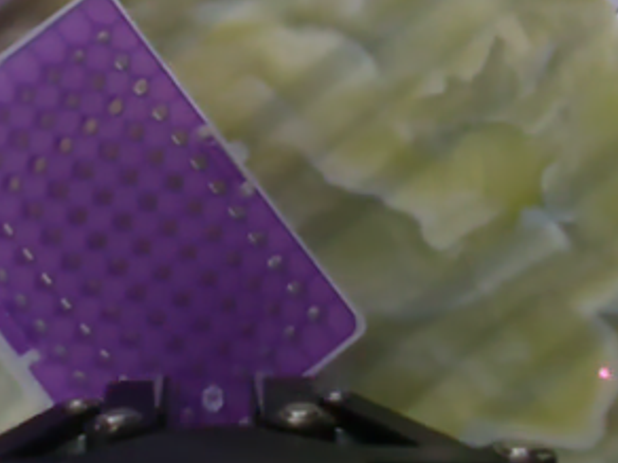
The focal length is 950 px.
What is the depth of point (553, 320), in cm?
31.1
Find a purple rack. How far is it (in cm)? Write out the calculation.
Location: (79, 197)
Edge pixels: (0, 333), (232, 156)
Span in pixels = √((232 - 0)² + (333 - 156)²) = 292 px
True span ≈ 7.9 cm
Distance = focal length · true span / span in pixels = 950 · 7.9 / 292 = 25.7 cm
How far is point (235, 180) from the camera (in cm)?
26.3
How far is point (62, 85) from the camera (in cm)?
26.0
